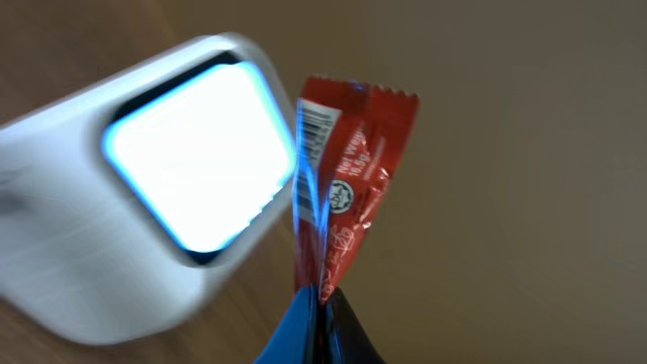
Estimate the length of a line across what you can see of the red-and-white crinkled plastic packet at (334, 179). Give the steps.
True size ≈ 5.5 cm
Endpoints: (301, 285), (364, 84)
Size in the image = √((364 − 301)² + (285 − 84)²) = 211 px
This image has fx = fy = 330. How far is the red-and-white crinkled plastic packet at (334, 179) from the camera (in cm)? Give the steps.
Distance = focal length × true size ÷ size in the image = 330 × 5.5 ÷ 211 = 8.6 cm
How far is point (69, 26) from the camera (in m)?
0.180
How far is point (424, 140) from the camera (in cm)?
26.2
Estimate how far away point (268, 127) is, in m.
0.180
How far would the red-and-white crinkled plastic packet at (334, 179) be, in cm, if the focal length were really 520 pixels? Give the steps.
Distance = focal length × true size ÷ size in the image = 520 × 5.5 ÷ 211 = 13.6 cm
